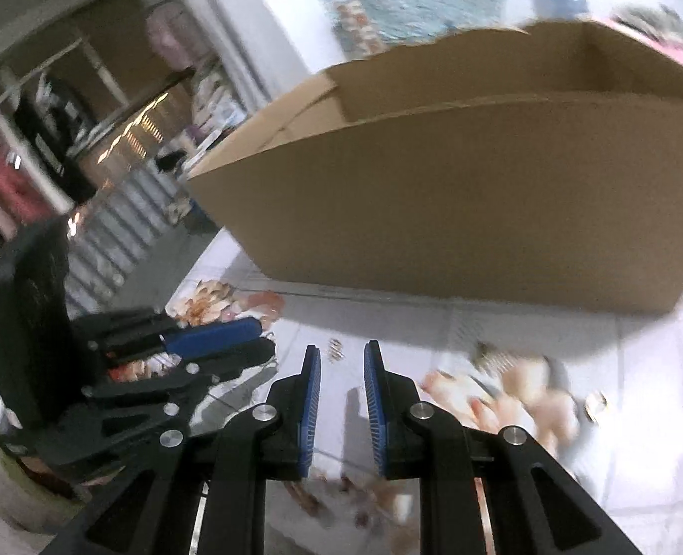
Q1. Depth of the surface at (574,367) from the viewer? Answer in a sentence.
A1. The range from the camera to the surface at (574,367) is 11.1 centimetres.

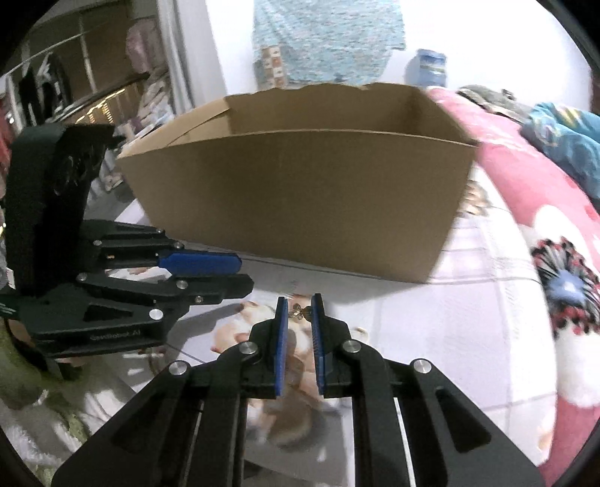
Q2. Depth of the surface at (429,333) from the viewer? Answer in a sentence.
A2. The range from the camera to the surface at (429,333) is 13.1 centimetres.

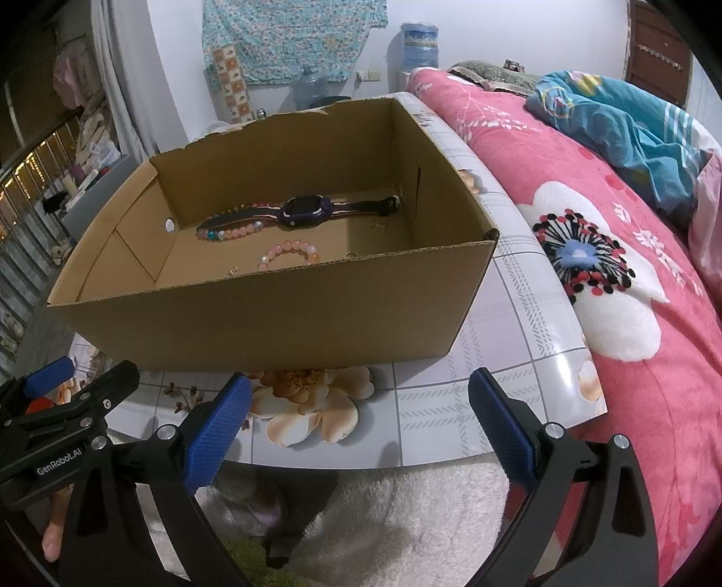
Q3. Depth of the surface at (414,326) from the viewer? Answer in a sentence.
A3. The range from the camera to the surface at (414,326) is 14.4 centimetres.

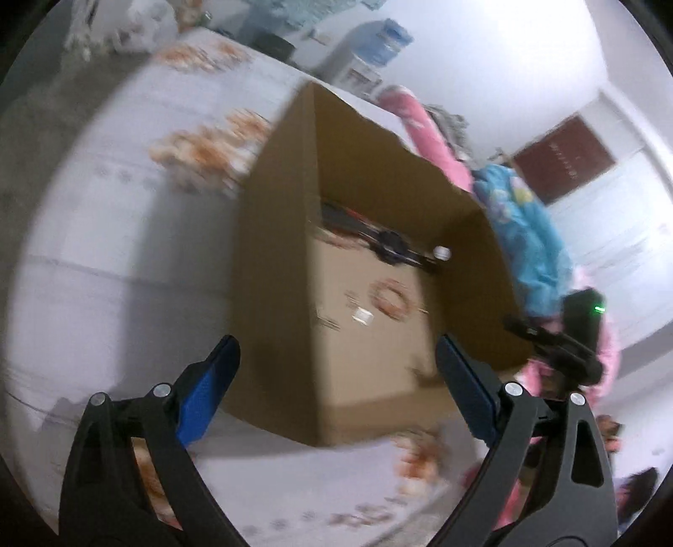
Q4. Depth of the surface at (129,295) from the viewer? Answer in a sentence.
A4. The range from the camera to the surface at (129,295) is 12.8 centimetres.

